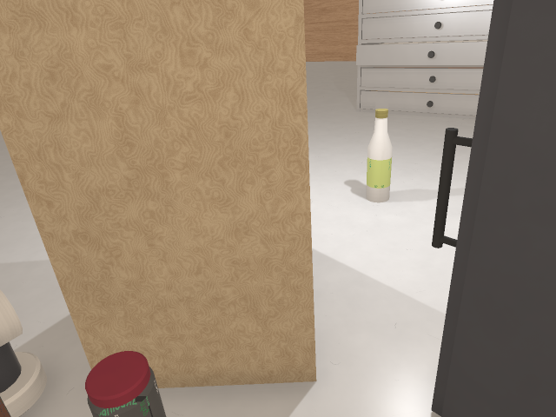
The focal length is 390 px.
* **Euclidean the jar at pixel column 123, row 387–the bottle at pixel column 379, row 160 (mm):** 768
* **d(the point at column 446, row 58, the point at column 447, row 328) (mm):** 1472
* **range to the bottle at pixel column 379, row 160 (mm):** 959
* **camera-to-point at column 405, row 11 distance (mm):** 1669
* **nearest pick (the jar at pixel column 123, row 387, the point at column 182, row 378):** jar at pixel column 123, row 387
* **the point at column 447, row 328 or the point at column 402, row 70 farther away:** point at column 402, row 70
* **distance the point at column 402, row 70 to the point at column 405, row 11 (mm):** 239
